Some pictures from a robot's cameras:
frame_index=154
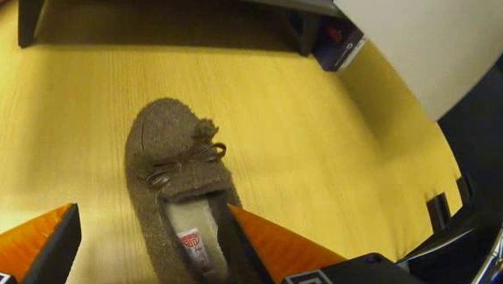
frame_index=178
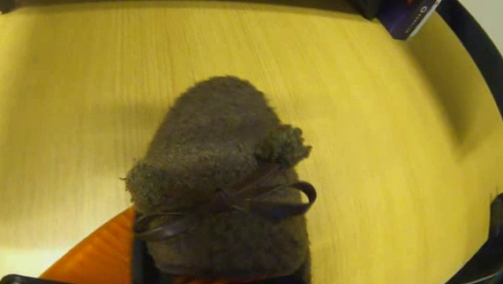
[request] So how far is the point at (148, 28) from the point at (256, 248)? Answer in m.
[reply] 0.219 m
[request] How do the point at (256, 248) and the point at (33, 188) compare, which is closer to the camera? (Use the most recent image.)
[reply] The point at (256, 248)
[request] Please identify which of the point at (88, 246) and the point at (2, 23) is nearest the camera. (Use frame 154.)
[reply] The point at (88, 246)
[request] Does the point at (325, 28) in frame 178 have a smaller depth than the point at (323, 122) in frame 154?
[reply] Yes
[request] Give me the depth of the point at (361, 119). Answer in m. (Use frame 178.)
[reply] 0.256 m
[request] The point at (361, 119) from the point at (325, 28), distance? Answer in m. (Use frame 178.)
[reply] 0.132 m
